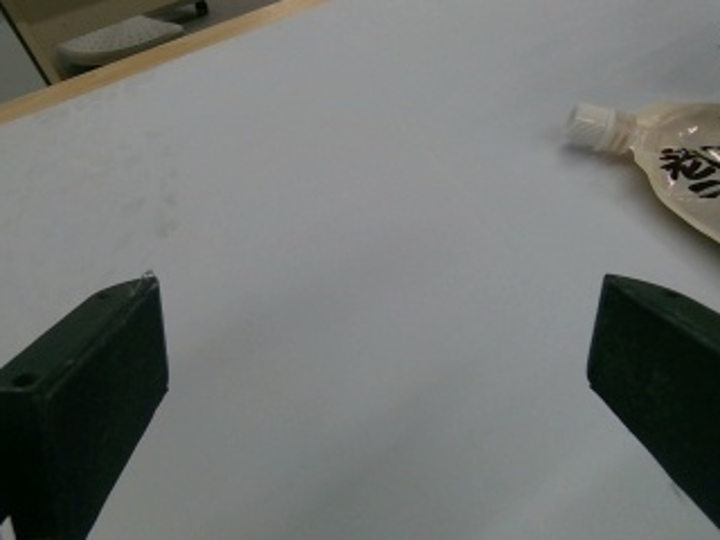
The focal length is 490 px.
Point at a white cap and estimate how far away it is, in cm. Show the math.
Pixel: (592, 127)
Endpoints: (570, 121), (616, 132)
Size in the image = √((616 - 570)² + (132 - 121)²) = 47 px
Actual size ≈ 2.0 cm
Distance = focal length × actual size / size in the image = 490 × 2.0 / 47 = 20.9 cm
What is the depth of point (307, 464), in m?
0.159
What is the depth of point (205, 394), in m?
0.181
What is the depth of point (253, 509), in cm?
15.3
